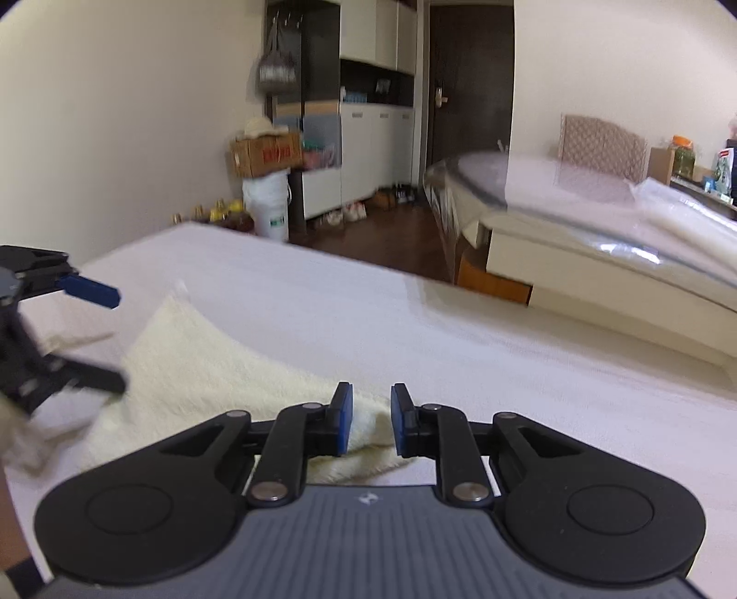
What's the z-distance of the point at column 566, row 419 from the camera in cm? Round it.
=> Roughly 18 centimeters
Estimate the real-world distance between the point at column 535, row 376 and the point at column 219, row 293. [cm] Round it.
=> Roughly 29 centimeters
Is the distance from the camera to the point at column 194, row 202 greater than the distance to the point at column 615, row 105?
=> Yes
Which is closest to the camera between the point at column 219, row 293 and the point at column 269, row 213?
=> The point at column 219, row 293
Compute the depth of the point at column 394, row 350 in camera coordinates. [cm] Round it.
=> Roughly 24 centimeters
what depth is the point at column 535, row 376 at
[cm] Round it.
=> Roughly 22 centimeters
